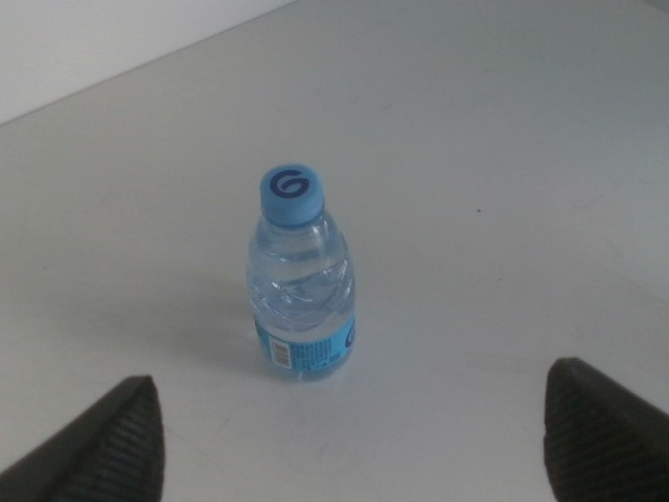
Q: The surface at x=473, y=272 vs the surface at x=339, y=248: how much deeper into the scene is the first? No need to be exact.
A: Approximately 5 inches.
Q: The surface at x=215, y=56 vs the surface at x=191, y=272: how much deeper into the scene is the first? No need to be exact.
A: Approximately 7 inches.
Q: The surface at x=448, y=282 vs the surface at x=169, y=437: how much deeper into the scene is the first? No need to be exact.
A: Approximately 3 inches.
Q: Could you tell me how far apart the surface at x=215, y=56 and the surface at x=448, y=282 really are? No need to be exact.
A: About 14 inches.
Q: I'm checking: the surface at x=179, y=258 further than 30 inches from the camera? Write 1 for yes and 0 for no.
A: 0
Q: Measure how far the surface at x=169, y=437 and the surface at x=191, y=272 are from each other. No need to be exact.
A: Just about 5 inches.
